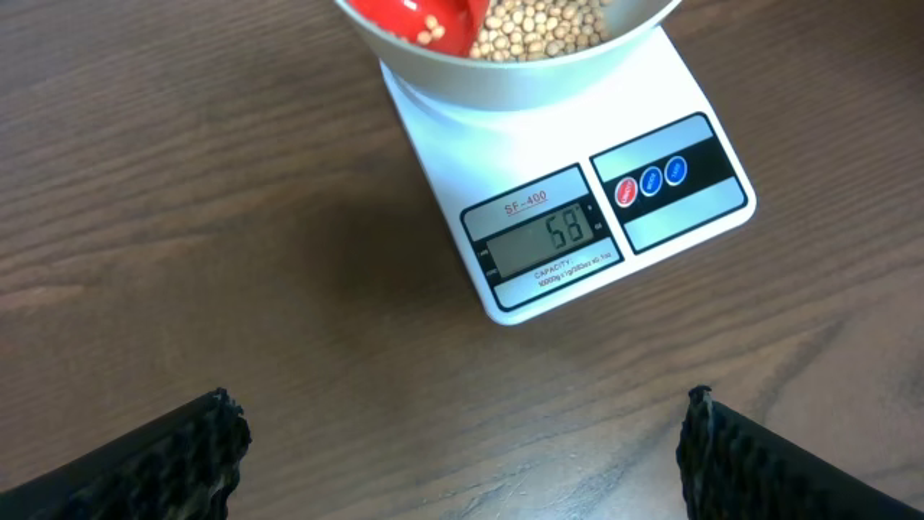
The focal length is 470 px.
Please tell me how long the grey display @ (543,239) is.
2.0 in
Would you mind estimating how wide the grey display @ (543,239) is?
0.8 in
